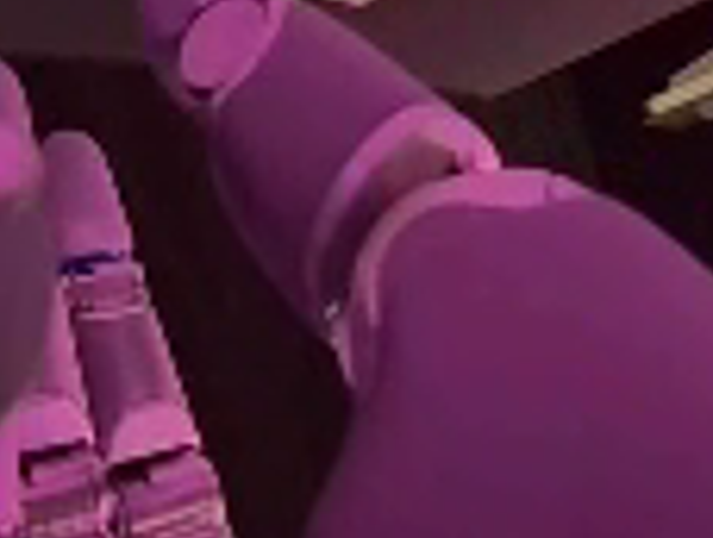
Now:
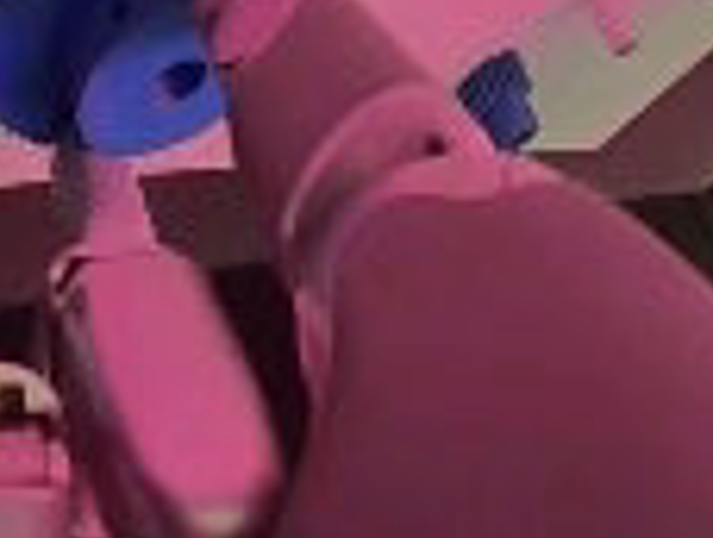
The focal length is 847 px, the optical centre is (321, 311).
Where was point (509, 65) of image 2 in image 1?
out of view
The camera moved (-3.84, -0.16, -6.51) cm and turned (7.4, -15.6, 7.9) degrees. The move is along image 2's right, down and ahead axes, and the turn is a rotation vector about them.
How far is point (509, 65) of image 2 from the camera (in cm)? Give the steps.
Same point in image 1: out of view, so can't triangulate
Estimated depth ≈ 24.1 cm
